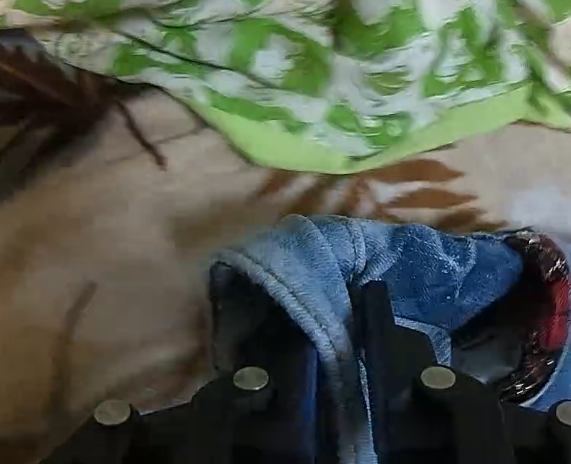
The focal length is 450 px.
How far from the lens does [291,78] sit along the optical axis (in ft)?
0.57

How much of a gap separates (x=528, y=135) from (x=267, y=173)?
16.8 centimetres

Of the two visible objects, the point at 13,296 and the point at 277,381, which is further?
the point at 13,296

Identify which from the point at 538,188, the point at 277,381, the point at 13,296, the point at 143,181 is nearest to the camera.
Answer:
the point at 277,381

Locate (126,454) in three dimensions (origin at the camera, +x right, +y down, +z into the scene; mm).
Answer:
(-27, 37, 63)

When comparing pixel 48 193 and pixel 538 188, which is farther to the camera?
pixel 538 188

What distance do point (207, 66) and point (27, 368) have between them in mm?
135

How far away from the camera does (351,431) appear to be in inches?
3.68

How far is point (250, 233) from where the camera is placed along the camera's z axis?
16.8 cm

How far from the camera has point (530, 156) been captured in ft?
0.76

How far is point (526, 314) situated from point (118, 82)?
7.21 inches

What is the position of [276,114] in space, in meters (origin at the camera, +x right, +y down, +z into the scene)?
(-0.004, -0.047, 0.175)

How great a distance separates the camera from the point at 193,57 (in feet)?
0.55

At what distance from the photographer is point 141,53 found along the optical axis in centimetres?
16.5

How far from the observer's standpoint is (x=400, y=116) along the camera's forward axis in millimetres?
193

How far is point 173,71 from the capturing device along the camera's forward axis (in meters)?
0.17

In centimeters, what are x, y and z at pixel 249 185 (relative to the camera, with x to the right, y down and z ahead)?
(-1.4, -1.8, 17.3)

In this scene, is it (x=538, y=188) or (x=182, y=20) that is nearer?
(x=182, y=20)

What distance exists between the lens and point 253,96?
0.17m

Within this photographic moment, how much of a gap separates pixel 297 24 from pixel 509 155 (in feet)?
0.47

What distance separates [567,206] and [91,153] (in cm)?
25.4

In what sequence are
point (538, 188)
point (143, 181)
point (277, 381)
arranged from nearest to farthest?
point (277, 381), point (143, 181), point (538, 188)

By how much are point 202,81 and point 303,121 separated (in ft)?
0.15
